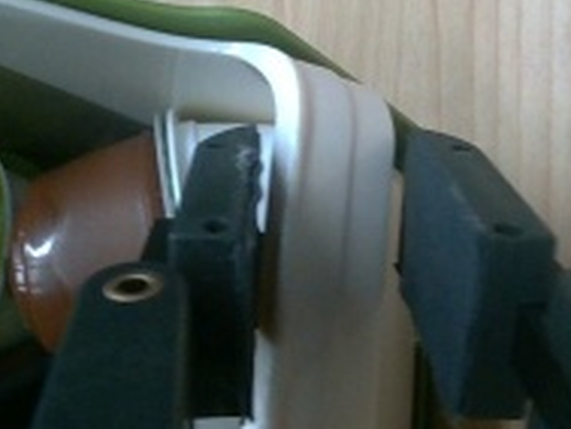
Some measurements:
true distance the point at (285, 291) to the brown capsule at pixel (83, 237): 4.1cm
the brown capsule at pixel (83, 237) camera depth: 10.8cm
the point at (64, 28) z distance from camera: 9.4cm
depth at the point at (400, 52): 18.3cm
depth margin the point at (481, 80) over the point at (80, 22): 6.1cm
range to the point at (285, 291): 8.5cm
